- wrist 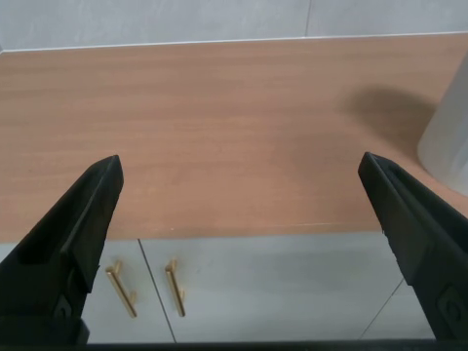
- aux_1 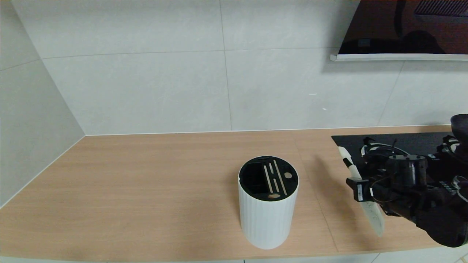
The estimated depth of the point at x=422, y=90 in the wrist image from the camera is 0.650 metres.
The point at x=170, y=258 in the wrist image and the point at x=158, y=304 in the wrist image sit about 0.166 metres from each other.
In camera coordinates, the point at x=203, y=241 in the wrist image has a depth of 0.409 metres.
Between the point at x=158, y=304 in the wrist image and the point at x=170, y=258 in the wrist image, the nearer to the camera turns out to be the point at x=170, y=258 in the wrist image.
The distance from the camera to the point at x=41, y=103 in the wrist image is 0.604 metres.
